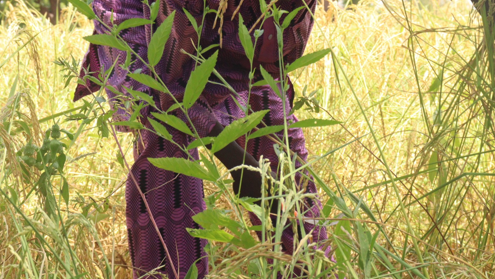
<question>For this photo, is the broad green leaf at x=182, y=167 or the purple patterned trousers closer to the camera?</question>
<answer>In the comparison between the broad green leaf at x=182, y=167 and the purple patterned trousers, the closer to the camera is the broad green leaf.</answer>
<question>I'm about to grab the purple patterned trousers. How wide is it?</question>
<answer>Side to side, the width of the purple patterned trousers is about 0.48 metres.</answer>
<question>How long is the broad green leaf at x=182, y=167 in actual size?</question>
<answer>Measured end to end, the broad green leaf at x=182, y=167 is approximately 0.11 metres.</answer>
